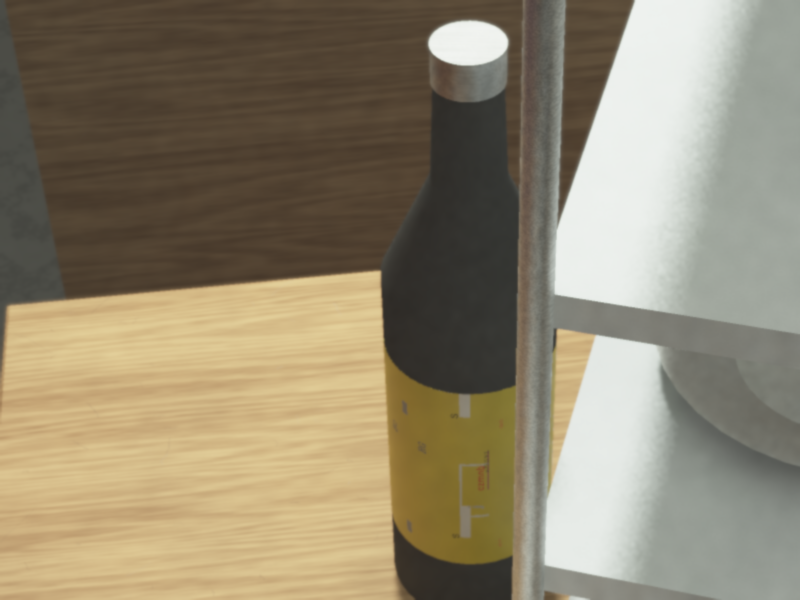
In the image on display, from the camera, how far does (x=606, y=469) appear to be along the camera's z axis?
72.1 cm

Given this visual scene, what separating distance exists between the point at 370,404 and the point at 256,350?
0.078 meters

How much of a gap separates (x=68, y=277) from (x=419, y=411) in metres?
0.665

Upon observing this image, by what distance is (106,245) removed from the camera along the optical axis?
4.487 feet

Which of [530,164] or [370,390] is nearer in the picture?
[530,164]

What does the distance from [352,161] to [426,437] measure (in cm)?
58.1

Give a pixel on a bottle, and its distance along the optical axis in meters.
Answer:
(457, 336), 0.738 meters

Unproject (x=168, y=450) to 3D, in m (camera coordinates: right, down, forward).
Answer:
(-0.122, 0.079, 0.948)

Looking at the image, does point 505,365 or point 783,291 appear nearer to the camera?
point 783,291

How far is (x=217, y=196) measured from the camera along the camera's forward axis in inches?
53.08

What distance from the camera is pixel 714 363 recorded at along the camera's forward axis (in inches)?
29.57

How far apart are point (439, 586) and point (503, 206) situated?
0.214 metres

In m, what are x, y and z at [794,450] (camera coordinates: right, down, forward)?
(0.155, 0.059, 0.706)

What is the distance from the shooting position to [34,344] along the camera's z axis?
1.012 meters

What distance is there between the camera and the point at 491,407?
2.512 feet

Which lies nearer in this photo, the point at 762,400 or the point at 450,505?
the point at 762,400

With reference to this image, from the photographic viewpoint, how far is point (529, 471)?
0.645m

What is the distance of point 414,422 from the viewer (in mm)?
784
